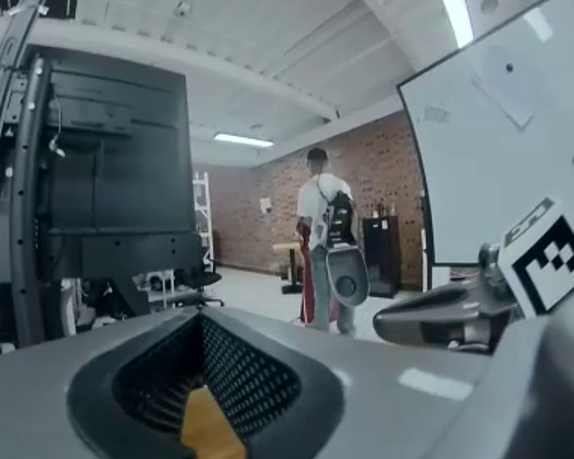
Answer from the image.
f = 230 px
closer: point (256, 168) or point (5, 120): point (5, 120)
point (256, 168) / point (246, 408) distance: 469.9 cm
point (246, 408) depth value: 8.2 cm
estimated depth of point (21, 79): 18.8 cm
